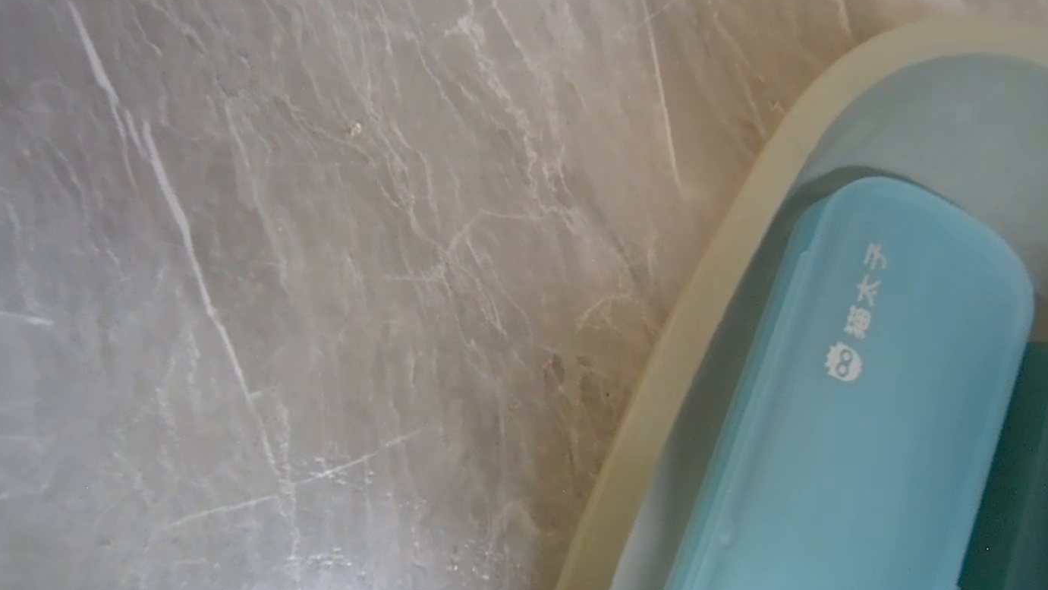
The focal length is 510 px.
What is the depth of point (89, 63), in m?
0.155
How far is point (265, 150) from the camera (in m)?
0.157
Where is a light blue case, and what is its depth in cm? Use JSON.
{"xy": [858, 439], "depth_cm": 14.0}
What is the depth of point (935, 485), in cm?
14.2
